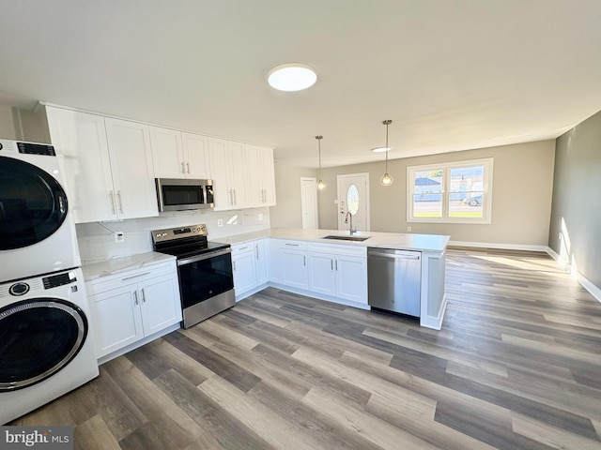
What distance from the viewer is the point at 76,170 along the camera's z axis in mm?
2301

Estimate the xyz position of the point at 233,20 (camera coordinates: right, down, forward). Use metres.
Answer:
(-0.35, -1.06, 1.25)

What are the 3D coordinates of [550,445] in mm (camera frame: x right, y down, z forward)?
(1476, 1304, 1427)

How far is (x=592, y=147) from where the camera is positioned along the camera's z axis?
339 cm

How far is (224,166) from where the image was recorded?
3615 millimetres

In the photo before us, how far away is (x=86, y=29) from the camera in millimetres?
1256

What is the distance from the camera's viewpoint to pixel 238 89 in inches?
79.5

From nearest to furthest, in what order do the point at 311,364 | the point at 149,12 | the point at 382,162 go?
the point at 149,12 → the point at 311,364 → the point at 382,162

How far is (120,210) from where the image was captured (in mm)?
2588

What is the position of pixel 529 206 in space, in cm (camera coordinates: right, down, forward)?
(506, -40, 535)

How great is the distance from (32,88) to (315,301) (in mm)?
3527

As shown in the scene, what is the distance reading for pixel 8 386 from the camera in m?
1.68

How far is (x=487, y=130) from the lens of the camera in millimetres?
3779

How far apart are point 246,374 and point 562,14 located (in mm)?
3193

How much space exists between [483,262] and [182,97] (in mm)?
5731

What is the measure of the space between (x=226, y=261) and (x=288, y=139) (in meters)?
2.06

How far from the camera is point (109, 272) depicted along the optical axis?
88.9 inches

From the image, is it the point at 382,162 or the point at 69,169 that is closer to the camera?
the point at 69,169

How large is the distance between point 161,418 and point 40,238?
5.23 ft

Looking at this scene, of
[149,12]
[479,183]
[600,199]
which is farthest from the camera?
[479,183]

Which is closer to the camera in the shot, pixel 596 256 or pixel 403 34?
pixel 403 34

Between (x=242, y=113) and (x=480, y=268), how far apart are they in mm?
4801
